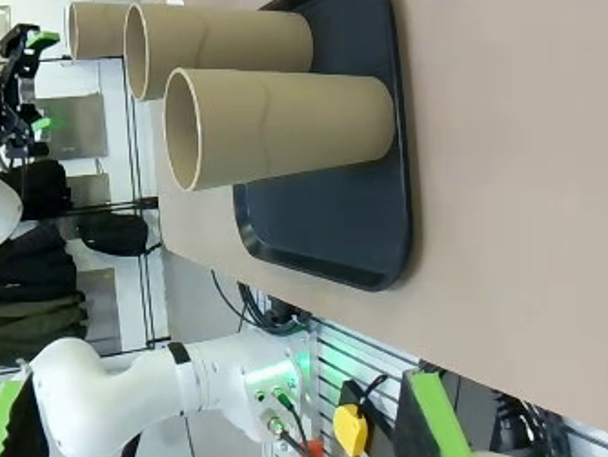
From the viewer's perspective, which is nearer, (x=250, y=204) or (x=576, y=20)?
(x=576, y=20)

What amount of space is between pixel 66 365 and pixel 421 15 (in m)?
0.727

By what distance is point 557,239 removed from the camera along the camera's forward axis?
366 mm

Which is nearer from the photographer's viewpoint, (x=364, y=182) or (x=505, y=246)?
(x=505, y=246)

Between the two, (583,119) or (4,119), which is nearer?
(583,119)

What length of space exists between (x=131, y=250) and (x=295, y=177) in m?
3.471

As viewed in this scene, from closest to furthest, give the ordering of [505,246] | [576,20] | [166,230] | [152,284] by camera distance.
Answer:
[576,20]
[505,246]
[166,230]
[152,284]

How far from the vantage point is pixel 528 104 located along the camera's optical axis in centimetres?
37.3

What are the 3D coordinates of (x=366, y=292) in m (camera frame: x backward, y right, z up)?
(-0.562, 0.054, -0.054)

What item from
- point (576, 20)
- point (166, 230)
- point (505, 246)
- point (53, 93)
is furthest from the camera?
point (53, 93)

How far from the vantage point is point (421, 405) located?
0.129 metres

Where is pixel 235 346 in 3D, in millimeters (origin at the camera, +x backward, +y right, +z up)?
(-1008, -103, -183)

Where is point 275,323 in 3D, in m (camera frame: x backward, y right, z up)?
(-1.014, -0.042, -0.146)

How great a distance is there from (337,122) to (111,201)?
12.829 ft

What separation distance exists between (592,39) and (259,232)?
0.488 m

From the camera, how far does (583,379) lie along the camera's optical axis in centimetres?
35.5

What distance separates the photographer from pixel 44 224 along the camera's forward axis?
12.611ft

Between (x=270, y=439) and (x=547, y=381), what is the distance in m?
0.697

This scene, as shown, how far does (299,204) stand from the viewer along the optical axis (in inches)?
25.96

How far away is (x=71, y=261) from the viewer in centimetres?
390.1

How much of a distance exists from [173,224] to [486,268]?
728mm

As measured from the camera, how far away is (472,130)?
42.1 centimetres

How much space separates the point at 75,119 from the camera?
3.994 meters
